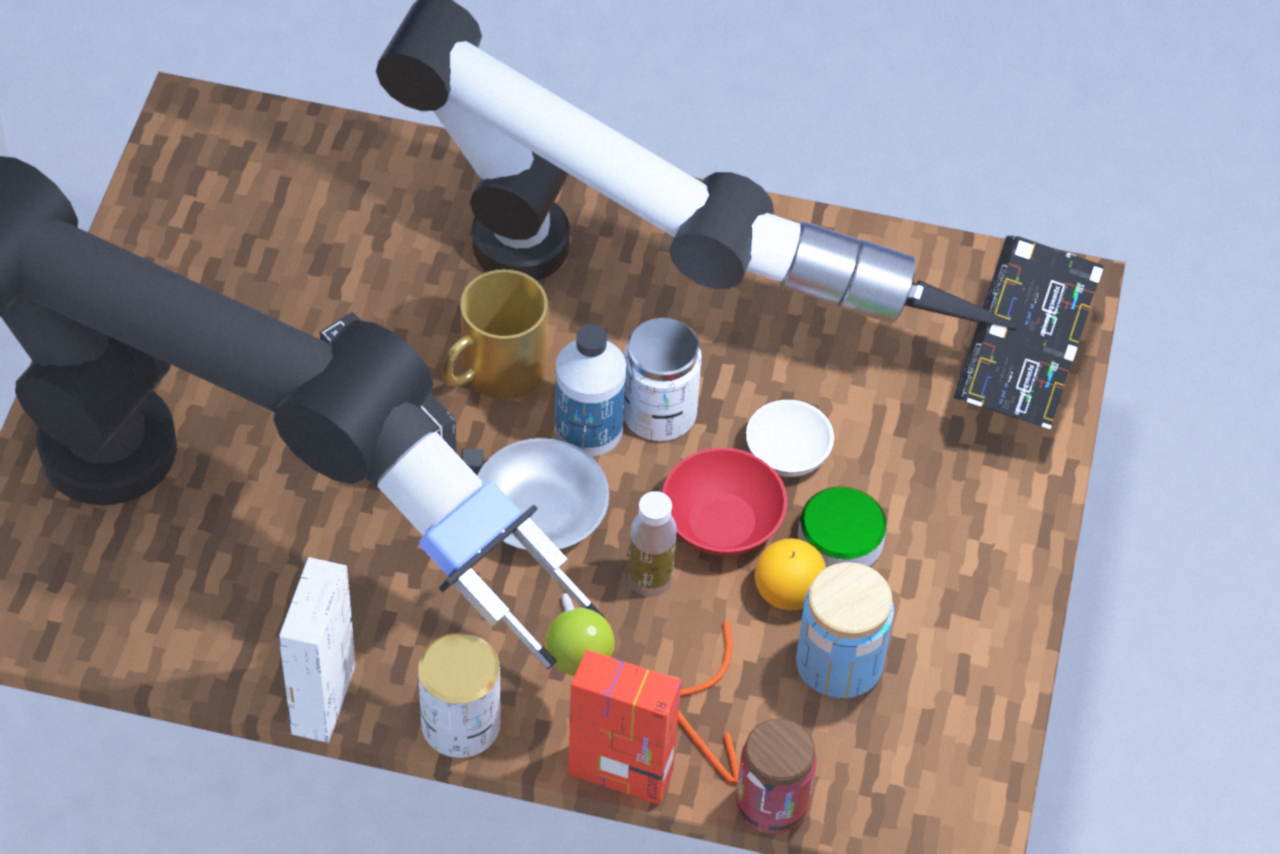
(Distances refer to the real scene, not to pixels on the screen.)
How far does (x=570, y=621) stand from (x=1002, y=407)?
0.50 metres

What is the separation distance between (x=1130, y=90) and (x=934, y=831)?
207.3cm

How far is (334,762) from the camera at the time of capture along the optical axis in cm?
377.1

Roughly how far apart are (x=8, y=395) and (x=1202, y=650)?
1.69m

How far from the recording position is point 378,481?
105.19 inches

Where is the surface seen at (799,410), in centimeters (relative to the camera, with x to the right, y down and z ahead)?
(16.0, -1.7, 292.6)

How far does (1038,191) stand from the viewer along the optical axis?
172.01 inches

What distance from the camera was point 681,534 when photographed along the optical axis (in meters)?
2.82

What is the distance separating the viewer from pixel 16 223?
2.65 m

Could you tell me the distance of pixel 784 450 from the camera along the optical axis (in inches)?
115.08

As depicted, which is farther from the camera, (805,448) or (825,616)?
(805,448)

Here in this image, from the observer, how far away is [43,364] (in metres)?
2.74

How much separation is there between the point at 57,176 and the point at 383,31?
1.835ft

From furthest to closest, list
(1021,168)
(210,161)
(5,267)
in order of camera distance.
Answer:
(1021,168)
(210,161)
(5,267)

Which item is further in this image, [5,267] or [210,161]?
[210,161]

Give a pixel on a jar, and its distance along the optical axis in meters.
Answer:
(844, 631), 2.665 meters

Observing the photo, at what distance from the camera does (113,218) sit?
3.07m

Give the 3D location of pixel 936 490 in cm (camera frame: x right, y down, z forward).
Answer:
(29.6, 6.3, 290.6)

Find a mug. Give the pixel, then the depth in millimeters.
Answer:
(501, 335), 2994 millimeters
